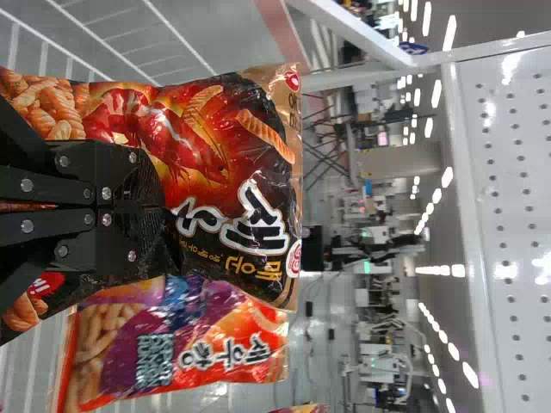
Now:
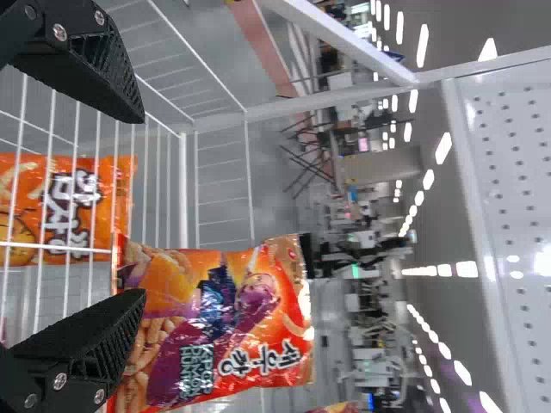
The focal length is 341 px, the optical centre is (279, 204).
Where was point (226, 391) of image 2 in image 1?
[187, 384]
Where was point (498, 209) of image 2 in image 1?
[494, 209]
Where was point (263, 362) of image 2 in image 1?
[227, 357]
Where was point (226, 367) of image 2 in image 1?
[187, 360]
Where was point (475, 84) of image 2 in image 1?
[478, 70]
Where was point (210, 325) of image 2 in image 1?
[172, 314]
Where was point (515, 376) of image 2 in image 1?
[496, 392]
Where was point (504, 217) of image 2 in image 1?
[500, 217]
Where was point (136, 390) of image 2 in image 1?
[89, 377]
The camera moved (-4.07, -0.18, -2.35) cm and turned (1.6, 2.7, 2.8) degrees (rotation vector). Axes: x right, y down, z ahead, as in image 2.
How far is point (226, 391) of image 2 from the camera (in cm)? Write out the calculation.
Match in image 1: (187, 384)
Lens distortion: small
Without the rotation = (187, 384) rotated by (-1.6, -2.7, -2.8) degrees = (177, 404)
Disparity in x = 177 − 226 = -49 px
Pixels from centre = 177 − 279 = -102 px
Depth = (focal length × move right − pixels from centre × move ahead) ÷ disparity = (341 × (-4.07) − (-102) × (-2.35)) ÷ (-49) = (-1387.87 − 239.7) ÷ (-49) = -1627.57 ÷ (-49) = 33.2 cm
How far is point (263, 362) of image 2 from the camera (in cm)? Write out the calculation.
Match in image 1: (227, 357)
Lens distortion: small
Without the rotation = (227, 357) rotated by (-1.6, -2.7, -2.8) degrees = (218, 373)
Disparity in x = 218 − 263 = -45 px
Pixels from centre = 218 − 279 = -61 px
Depth = (focal length × move right − pixels from centre × move ahead) ÷ disparity = (341 × (-4.07) − (-61) × (-2.35)) ÷ (-45) = (-1387.87 − 143.35) ÷ (-45) = -1531.22 ÷ (-45) = 34.0 cm
